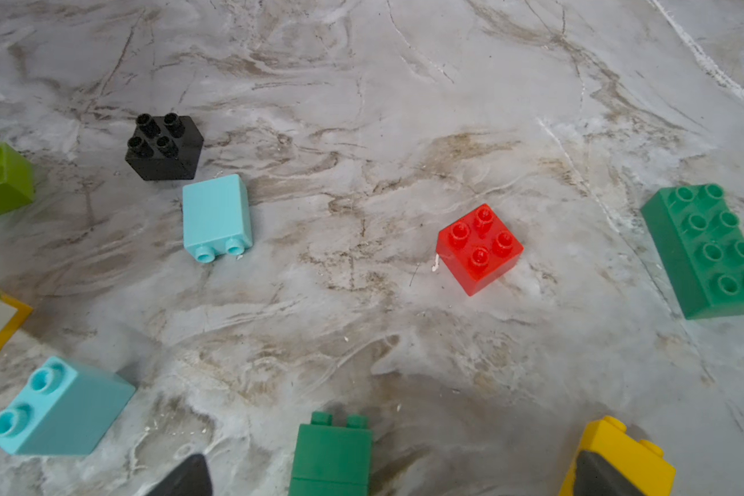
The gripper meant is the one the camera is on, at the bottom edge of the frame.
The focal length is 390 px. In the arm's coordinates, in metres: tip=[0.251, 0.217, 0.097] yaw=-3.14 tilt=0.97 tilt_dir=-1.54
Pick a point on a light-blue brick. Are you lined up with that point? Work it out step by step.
Light-blue brick: pixel (73, 398)
Going straight down, the gripper lands at: (403, 478)
Gap right in the picture ≈ -0.132 m
Gap up in the picture ≈ 0.024 m
Picture right, in the arm's axes = (cos(yaw), sin(yaw)) = (cos(-3.14), sin(-3.14)) = (-1.000, -0.002)
Picture up, in the arm's axes = (-sin(yaw), cos(yaw)) = (0.002, -1.000)
Move = gap right · picture right + gap up · picture up = -0.132 · (-1.000, -0.002) + 0.024 · (0.002, -1.000) = (0.132, -0.024) m
New position = tip + move = (0.251, 0.217) + (0.132, -0.024) = (0.383, 0.193) m
Length of the move = √(0.132² + (-0.024)²) = 0.134 m
Lined up (within 0.02 m)? 0.134 ≥ 0.02, so no
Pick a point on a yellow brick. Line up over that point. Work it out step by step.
Yellow brick: pixel (637, 460)
Going straight down, the gripper lands at: (403, 478)
Gap right in the picture ≈ 0.096 m
Gap up in the picture ≈ 0.006 m
Picture right, in the arm's axes = (cos(yaw), sin(yaw)) = (cos(-3.14), sin(-3.14)) = (-1.000, -0.002)
Picture up, in the arm's axes = (-sin(yaw), cos(yaw)) = (0.002, -1.000)
Move = gap right · picture right + gap up · picture up = 0.096 · (-1.000, -0.002) + 0.006 · (0.002, -1.000) = (-0.096, -0.006) m
New position = tip + move = (0.251, 0.217) + (-0.096, -0.006) = (0.155, 0.211) m
Length of the move = √((-0.096)² + (-0.006)²) = 0.096 m
Lined up already (within 0.02 m)? 0.096 ≥ 0.02, so no
